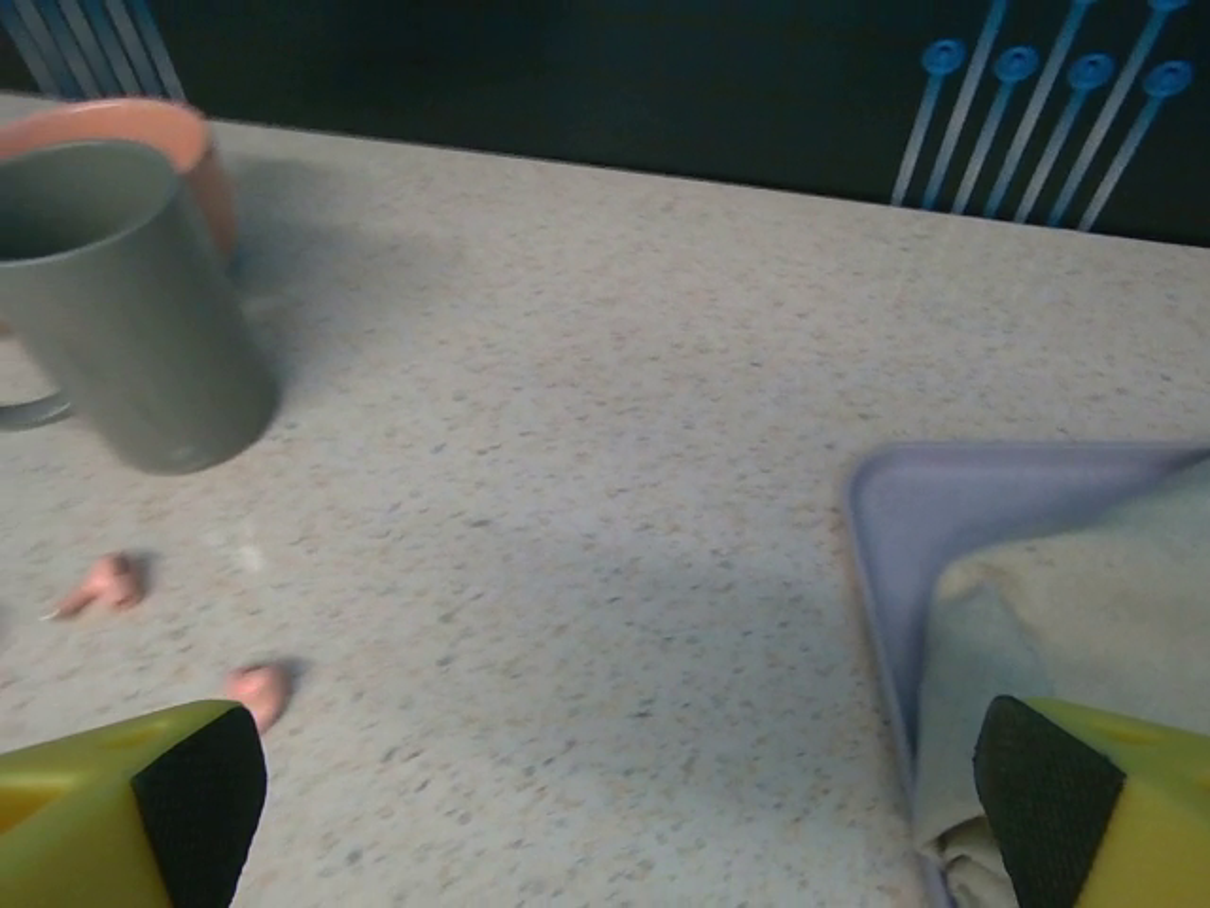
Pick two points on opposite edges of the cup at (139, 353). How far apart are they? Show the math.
Actual span ≈ 13.1 cm
Opposite edges: (139, 144), (139, 468)
Span in pixels = 468 - 144 = 324 px
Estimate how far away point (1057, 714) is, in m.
0.081
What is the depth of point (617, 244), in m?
0.431
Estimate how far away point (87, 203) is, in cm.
28.9
